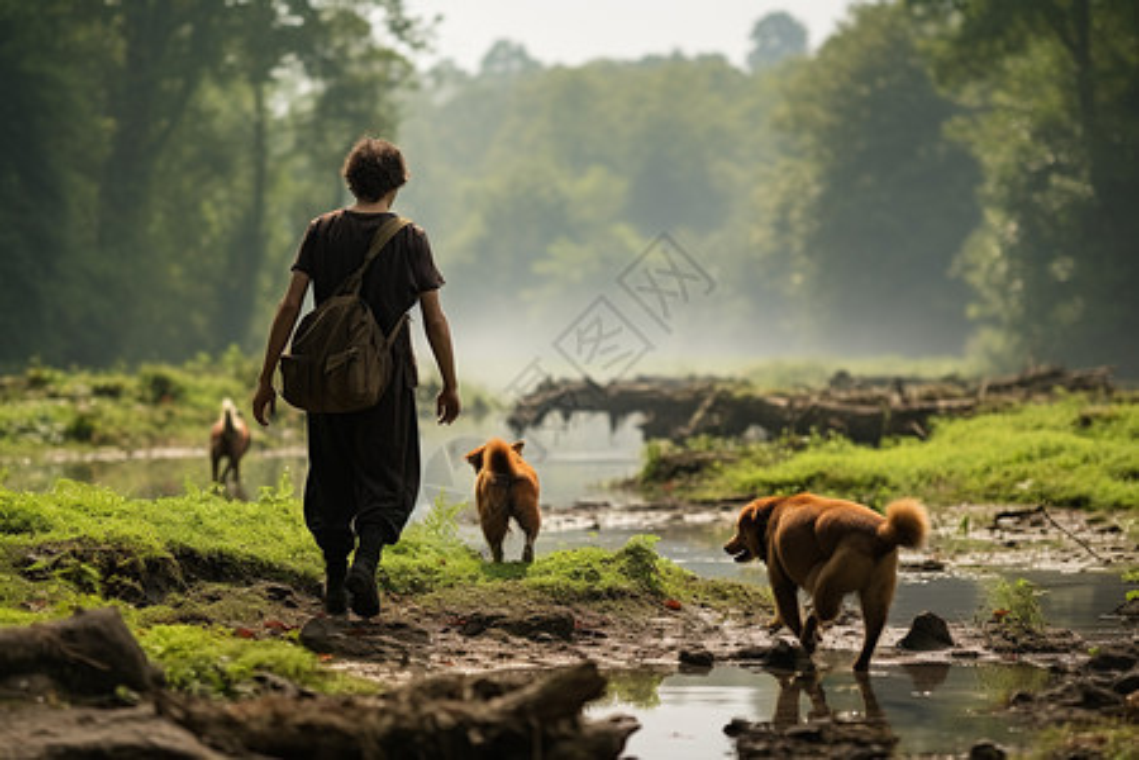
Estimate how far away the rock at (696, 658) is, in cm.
1693.7
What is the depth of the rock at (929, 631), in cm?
1787.5
